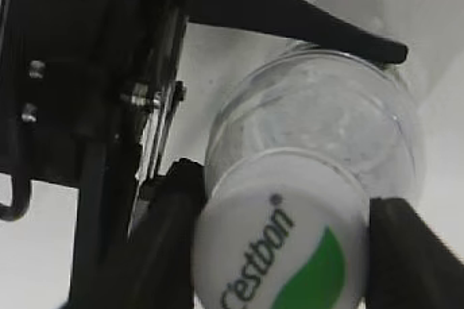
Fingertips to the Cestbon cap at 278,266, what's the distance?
approximately 1.1 cm
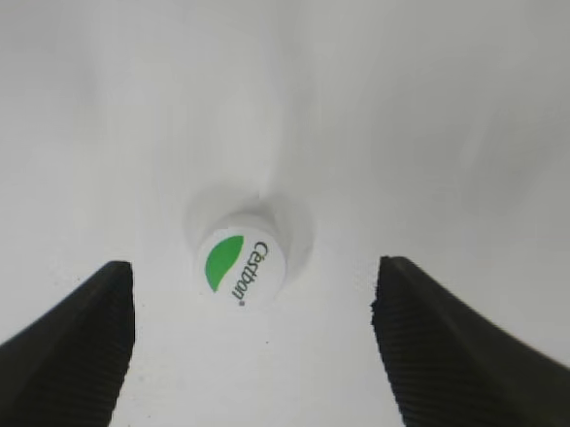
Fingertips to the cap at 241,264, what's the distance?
approximately 3.1 cm
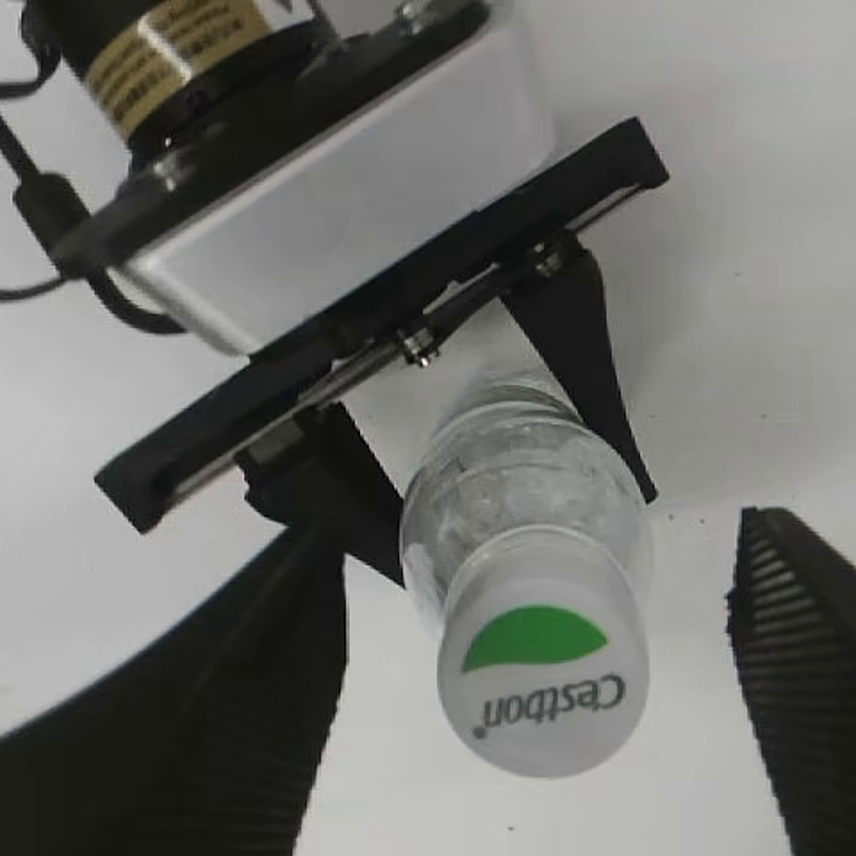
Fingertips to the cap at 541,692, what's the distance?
approximately 2.2 cm
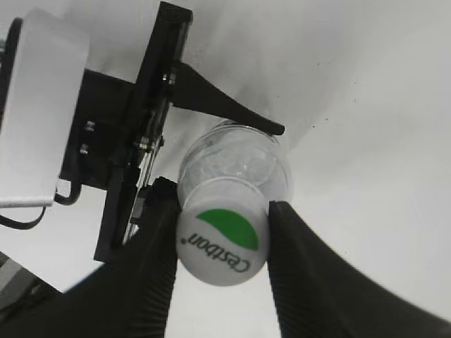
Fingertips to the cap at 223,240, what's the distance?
approximately 1.2 cm
